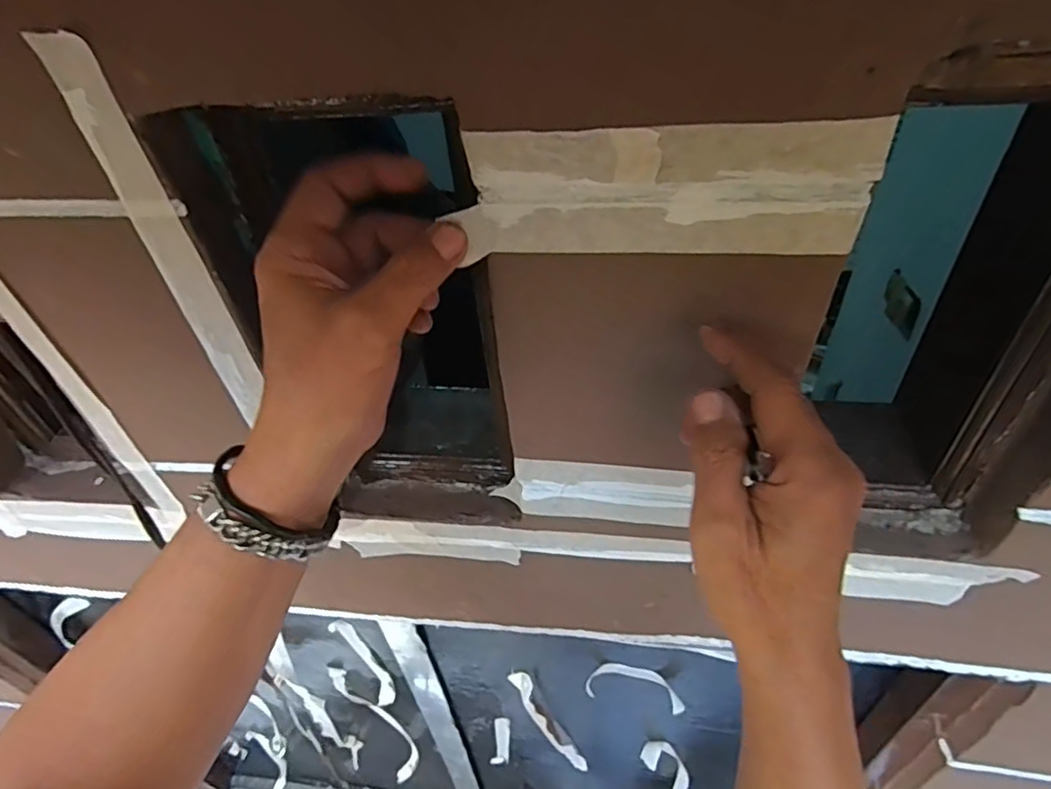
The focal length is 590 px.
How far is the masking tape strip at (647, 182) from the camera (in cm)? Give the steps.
Edges: (449, 218), (869, 201)
Physical size ≈ 17.8 cm
Size in the image = √((869 - 449)² + (218 - 201)²) = 420 px
Distance from the camera = focal length × physical size / size in the image = 590 × 17.8 / 420 = 25.0 cm
